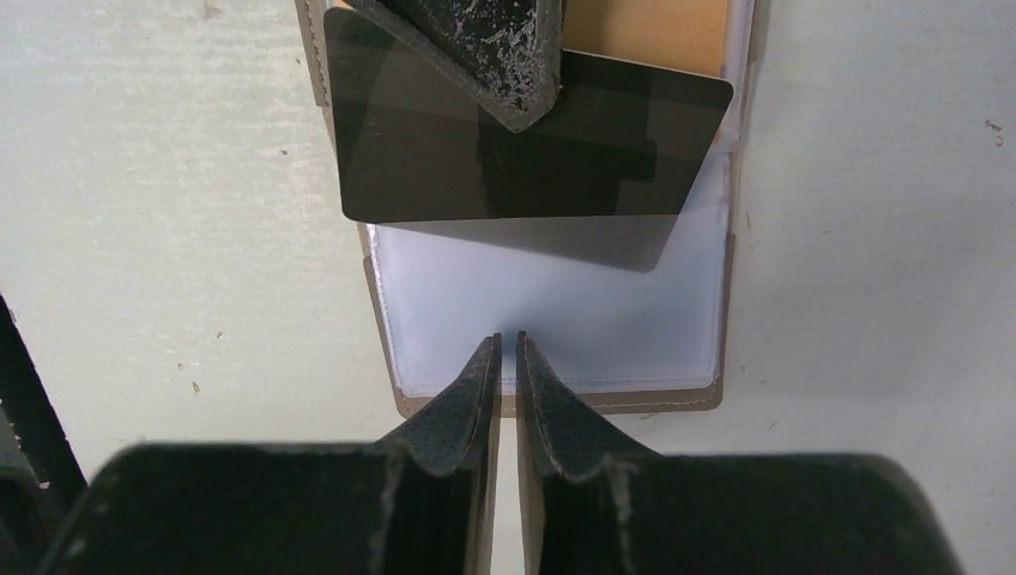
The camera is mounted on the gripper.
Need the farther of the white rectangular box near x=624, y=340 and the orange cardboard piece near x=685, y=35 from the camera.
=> the white rectangular box
